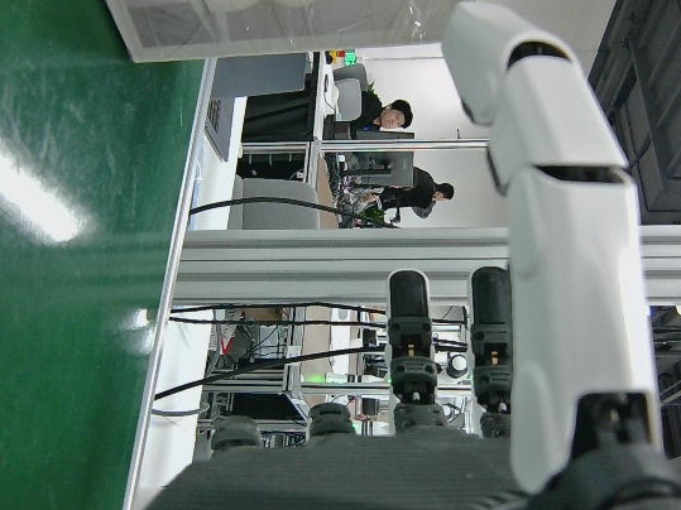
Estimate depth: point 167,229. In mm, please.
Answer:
344
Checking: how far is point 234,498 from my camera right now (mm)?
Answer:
120
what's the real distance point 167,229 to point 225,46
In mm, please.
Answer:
112
